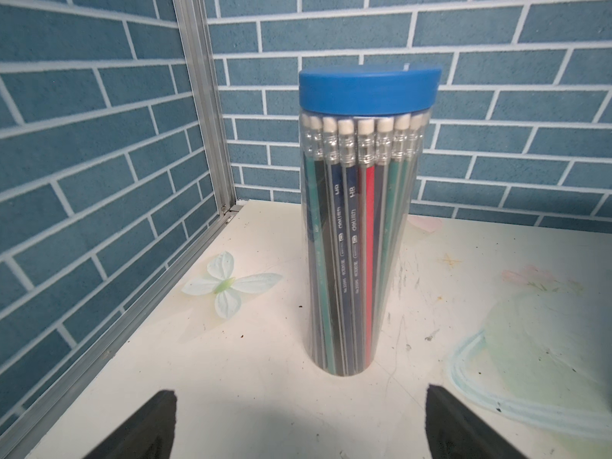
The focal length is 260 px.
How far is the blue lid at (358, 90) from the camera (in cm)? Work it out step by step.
Physical span ≈ 6.0 cm
Edges: (299, 90), (437, 90)
Span in pixels = 437 - 299 = 138 px
Distance = focal length * physical span / span in pixels = 260 * 6.0 / 138 = 11.3 cm
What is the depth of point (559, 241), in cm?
36.1
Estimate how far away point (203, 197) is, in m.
0.476
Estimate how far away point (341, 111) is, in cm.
10.8
